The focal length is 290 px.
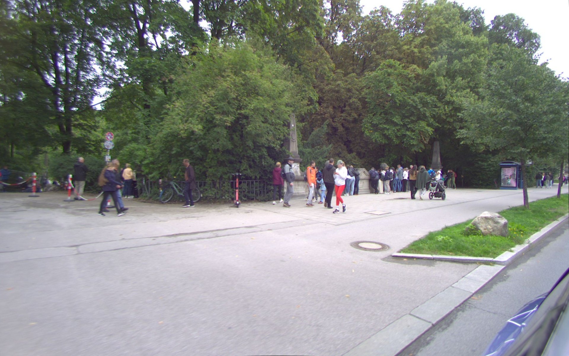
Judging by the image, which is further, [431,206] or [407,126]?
[407,126]

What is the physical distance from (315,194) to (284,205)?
2.32 metres

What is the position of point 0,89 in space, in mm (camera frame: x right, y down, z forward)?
(-16047, -4711, 16871)

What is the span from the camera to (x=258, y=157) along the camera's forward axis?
14.8 metres

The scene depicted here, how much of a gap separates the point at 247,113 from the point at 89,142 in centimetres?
1762

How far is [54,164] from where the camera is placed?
17.8 metres

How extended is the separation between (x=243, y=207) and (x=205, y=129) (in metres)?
3.75

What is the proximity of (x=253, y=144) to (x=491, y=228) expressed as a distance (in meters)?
9.22

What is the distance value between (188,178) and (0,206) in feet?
18.5

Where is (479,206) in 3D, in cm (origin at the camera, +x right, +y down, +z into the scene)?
(820, 126, 1210)

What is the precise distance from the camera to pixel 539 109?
10248mm

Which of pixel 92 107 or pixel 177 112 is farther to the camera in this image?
pixel 92 107

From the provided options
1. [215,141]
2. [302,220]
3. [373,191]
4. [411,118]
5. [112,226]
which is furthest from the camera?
[411,118]

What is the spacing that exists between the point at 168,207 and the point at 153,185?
10.2 ft

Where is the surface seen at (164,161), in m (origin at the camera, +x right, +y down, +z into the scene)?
(-5.18, -0.55, 13.09)

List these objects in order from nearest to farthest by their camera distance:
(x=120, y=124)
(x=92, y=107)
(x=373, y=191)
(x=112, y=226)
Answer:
(x=112, y=226)
(x=373, y=191)
(x=92, y=107)
(x=120, y=124)

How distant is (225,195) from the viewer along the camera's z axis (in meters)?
12.7

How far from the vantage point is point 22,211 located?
28.2 feet

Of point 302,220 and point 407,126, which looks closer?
point 302,220

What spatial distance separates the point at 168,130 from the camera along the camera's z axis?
1012 cm

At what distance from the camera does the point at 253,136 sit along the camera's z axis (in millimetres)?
12589

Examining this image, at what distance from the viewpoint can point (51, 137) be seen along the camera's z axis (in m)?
20.9

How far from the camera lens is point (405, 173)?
20.7m
